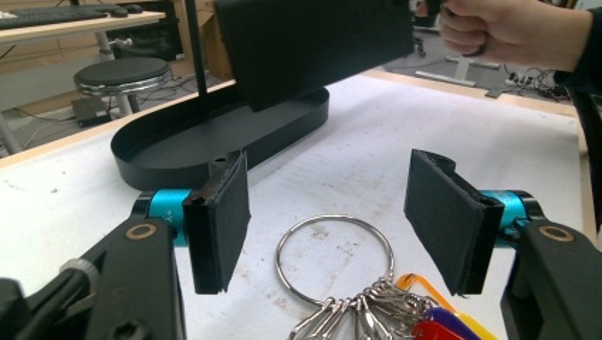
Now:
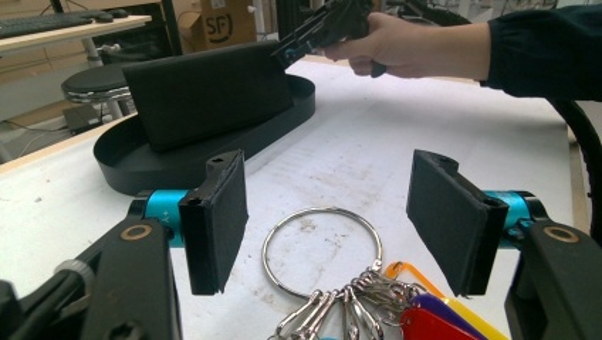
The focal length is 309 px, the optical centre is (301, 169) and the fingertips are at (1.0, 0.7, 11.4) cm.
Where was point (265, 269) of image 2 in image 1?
[278, 273]
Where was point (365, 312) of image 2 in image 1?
[377, 322]
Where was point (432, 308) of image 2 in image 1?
[444, 321]
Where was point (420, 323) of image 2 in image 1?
[431, 335]
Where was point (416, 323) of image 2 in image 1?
[428, 335]
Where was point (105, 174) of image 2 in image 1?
[120, 169]
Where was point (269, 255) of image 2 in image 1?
[281, 260]
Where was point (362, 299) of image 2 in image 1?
[374, 309]
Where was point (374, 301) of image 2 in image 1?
[386, 311]
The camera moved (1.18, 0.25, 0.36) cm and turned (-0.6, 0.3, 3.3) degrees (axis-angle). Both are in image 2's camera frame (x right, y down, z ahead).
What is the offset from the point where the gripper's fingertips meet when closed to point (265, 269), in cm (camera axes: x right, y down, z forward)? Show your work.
Match in image 1: (278, 273)
Lens distortion: small
Without the rotation = (278, 273) rotated by (0.6, -0.3, -3.3) degrees = (282, 271)
Shift in x = 282 - 265 = 17 px
Pixels from centre = 282 - 301 = -19 px
Depth = (focal length * move right - pixels from centre * move ahead) / shift = (309 * 1.18 - (-19) * 0.36) / 17 = (364.62 - (-6.84)) / 17 = 371.46 / 17 = 21.9 cm
Right of the camera = (x - centre x) * depth / focal length = (265 - 301) * 21.9 / 309 = -2.6 cm
Down from the camera = (y - centre y) * depth / focal length = (269 - 169) * 21.9 / 309 = 7.1 cm
From the fingertips = (right, down, depth) - fingertips = (-2.6, 7.1, 21.9) - (1.0, 0.7, 11.4) = (-3.6, 6.4, 10.5) cm
Would the fingertips close on that exact spot? no
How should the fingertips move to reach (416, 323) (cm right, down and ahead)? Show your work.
Match in image 1: (428, 335)
Lens distortion: small
Without the rotation = (428, 335) rotated by (0.6, -0.3, -3.3) degrees = (435, 323)
Shift in x = 435 - 416 = 19 px
Pixels from centre = 435 - 301 = 134 px
Depth = (focal length * move right - pixels from centre * move ahead) / shift = (309 * 1.18 - 134 * 0.36) / 19 = (364.62 - 48.24) / 19 = 316.38 / 19 = 16.7 cm
Right of the camera = (x - centre x) * depth / focal length = (416 - 301) * 16.7 / 309 = 6.2 cm
Down from the camera = (y - centre y) * depth / focal length = (323 - 169) * 16.7 / 309 = 8.3 cm
From the fingertips = (right, down, depth) - fingertips = (6.2, 8.3, 16.7) - (1.0, 0.7, 11.4) = (5.2, 7.6, 5.3) cm
Would the fingertips close on that exact spot? no
